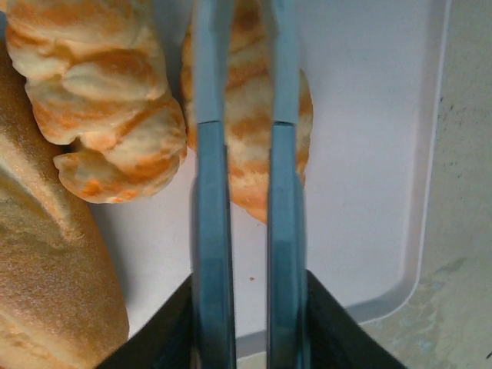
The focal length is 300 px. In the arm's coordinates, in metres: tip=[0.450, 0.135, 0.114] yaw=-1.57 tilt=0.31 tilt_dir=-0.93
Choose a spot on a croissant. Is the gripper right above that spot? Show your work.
Croissant: at (244, 154)
Spot straight below the gripper: (250, 285)
Offset right in the image ≈ 0.011 m
Offset up in the image ≈ 0.031 m
Image right, in the arm's axes = (cos(yaw), sin(yaw)) = (cos(-1.57), sin(-1.57)) = (0.001, -1.000)
Image up, in the arm's axes = (-sin(yaw), cos(yaw)) = (1.000, 0.001)
Move = offset right × image right + offset up × image up = 0.011 × (0.001, -1.000) + 0.031 × (1.000, 0.001) = (0.031, -0.011) m
Target = tip + move = (0.450, 0.135) + (0.031, -0.011) = (0.481, 0.124) m
Length of the move = √(0.031² + (-0.011)²) = 0.033 m
Lined up (within 0.02 m)? 0.033 ≥ 0.02, so no
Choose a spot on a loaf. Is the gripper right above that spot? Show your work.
Loaf: at (46, 284)
Spot straight below the gripper: (250, 285)
Offset right in the image ≈ -0.081 m
Offset up in the image ≈ -0.021 m
Image right, in the arm's axes = (cos(yaw), sin(yaw)) = (cos(-1.57), sin(-1.57)) = (0.001, -1.000)
Image up, in the arm's axes = (-sin(yaw), cos(yaw)) = (1.000, 0.001)
Move = offset right × image right + offset up × image up = -0.081 × (0.001, -1.000) + (-0.021) × (1.000, 0.001) = (-0.021, 0.081) m
Target = tip + move = (0.450, 0.135) + (-0.021, 0.081) = (0.429, 0.216) m
Length of the move = √((-0.021)² + 0.081²) = 0.084 m
Lined up (within 0.02 m)? 0.084 ≥ 0.02, so no
